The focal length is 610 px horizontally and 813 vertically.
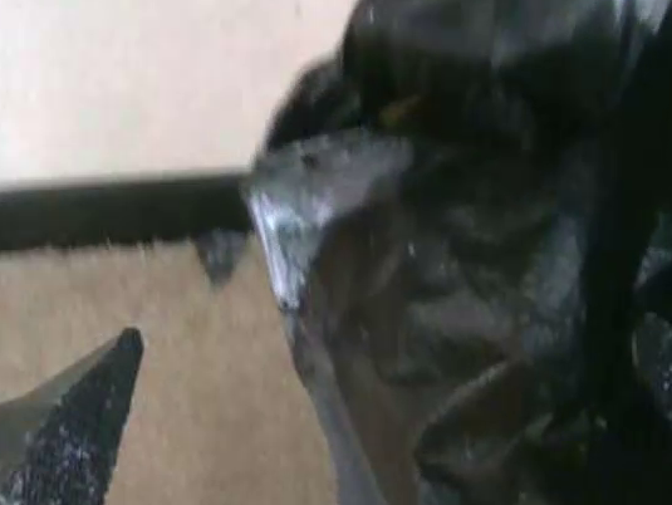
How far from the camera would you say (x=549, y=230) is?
163mm

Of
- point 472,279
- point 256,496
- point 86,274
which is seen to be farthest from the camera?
point 86,274

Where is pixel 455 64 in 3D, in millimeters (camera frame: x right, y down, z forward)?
(31, -36, 159)

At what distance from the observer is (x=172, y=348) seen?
1.611 feet

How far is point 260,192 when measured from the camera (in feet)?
0.634

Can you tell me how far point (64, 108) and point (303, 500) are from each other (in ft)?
0.942

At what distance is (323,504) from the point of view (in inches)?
17.28

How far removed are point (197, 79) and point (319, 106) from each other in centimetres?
31.4

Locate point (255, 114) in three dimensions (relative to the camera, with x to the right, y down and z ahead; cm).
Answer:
(-6.6, -8.5, 50.8)

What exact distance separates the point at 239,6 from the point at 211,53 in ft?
0.119

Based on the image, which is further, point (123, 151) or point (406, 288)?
point (123, 151)

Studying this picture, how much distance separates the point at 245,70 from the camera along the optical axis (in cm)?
48.4

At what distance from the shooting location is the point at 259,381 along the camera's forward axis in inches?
19.08

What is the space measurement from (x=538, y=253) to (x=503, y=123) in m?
0.028

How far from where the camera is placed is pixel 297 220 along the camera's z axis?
0.620 ft

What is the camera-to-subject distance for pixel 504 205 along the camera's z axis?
16.7cm

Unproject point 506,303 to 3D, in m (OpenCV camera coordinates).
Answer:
(0.046, 0.010, 0.163)

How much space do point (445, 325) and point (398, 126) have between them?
1.79 inches

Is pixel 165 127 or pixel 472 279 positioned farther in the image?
pixel 165 127

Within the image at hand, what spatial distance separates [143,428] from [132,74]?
0.657 ft

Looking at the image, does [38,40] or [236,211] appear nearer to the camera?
[38,40]

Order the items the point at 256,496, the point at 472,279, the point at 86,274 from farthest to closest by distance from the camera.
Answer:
the point at 86,274 > the point at 256,496 > the point at 472,279

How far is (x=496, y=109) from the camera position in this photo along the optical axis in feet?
0.533
